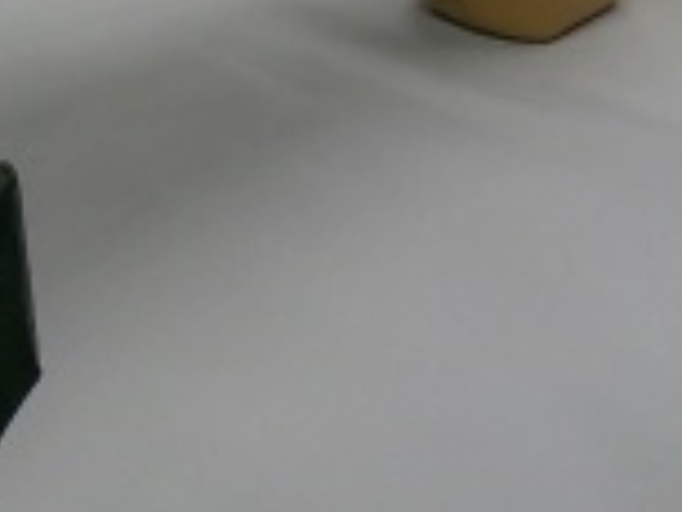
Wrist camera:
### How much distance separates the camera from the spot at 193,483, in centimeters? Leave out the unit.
21.3

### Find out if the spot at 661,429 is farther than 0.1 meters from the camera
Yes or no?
Yes.

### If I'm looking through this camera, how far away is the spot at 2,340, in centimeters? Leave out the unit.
8.7

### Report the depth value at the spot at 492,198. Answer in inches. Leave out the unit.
11.0

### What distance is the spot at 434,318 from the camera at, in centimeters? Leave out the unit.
24.3

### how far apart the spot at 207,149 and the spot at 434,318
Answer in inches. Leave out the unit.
4.5

